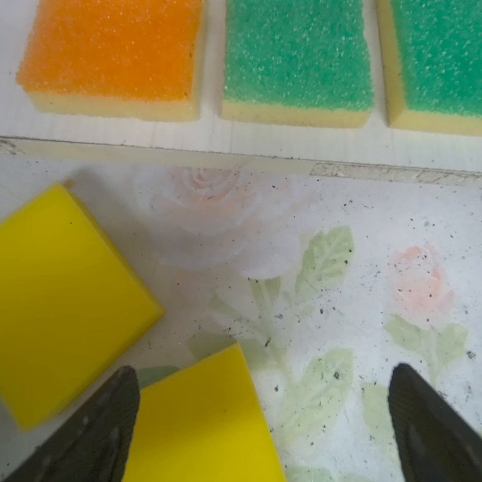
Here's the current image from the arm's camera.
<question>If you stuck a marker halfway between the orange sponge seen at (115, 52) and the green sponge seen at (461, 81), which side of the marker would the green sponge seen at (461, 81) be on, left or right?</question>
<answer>right</answer>
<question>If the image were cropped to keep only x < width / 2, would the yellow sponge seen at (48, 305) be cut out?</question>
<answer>no</answer>
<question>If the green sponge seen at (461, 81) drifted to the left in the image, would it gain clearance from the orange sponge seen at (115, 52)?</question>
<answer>no</answer>
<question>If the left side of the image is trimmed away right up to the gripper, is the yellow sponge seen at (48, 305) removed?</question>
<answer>yes</answer>
